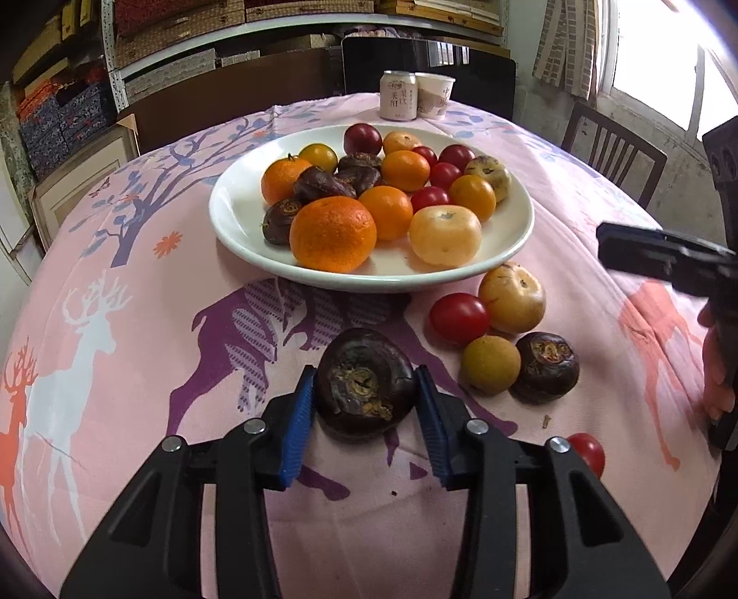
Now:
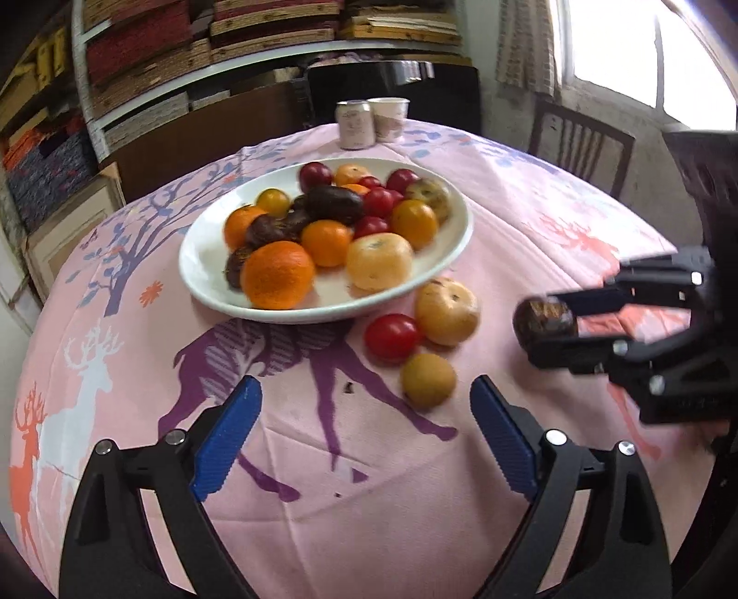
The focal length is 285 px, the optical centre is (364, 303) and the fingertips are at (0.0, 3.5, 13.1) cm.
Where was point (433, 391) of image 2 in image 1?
[498, 380]
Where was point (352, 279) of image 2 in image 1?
[415, 250]
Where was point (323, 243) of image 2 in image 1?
[381, 206]
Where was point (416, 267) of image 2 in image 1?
[482, 247]
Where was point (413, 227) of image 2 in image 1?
[473, 204]
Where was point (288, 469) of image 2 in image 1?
[336, 462]
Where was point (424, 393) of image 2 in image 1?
[487, 382]
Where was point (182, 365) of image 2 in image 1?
[203, 328]
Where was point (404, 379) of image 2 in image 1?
[465, 365]
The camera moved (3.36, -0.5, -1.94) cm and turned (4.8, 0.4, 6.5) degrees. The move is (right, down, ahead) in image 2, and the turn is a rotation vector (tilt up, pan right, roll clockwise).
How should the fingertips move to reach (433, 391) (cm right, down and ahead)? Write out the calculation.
In image 1: (498, 380)
Lens distortion: too large to triangulate
Estimated depth ≈ 13.0 cm
Right of the camera ≈ 3.3 cm
Down from the camera ≈ 4.2 cm
From the fingertips = (right, down, depth) - fingertips = (3.3, 4.2, 13.0) - (0.0, 3.5, 13.1) = (3.3, 0.7, -0.1) cm
Between the fingers? maybe
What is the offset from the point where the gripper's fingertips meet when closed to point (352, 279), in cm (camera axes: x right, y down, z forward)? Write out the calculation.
In image 1: (415, 250)
Lens distortion: small
With the camera's turn undone = (415, 250) rotated by (-4.8, -0.4, -6.5) degrees = (407, 269)
Disparity in x = 407 - 352 = 55 px
Pixels from centre = 407 - 364 = 43 px
Depth = (focal length · move right - pixels from centre · move ahead) / disparity = (285 · 3.36 - 43 · (-1.94)) / 55 = (957.6 - (-83.42)) / 55 = 1041.02 / 55 = 18.9 cm
Right of the camera = (x - centre x) · depth / focal length = (352 - 364) · 18.9 / 285 = -0.8 cm
Down from the camera = (y - centre y) · depth / focal length = (279 - 303) · 18.9 / 285 = -1.6 cm
From the fingertips = (right, down, depth) - fingertips = (-0.8, -1.6, 18.9) - (0.0, 3.5, 13.1) = (-0.8, -5.1, 5.8) cm
Between the fingers? no
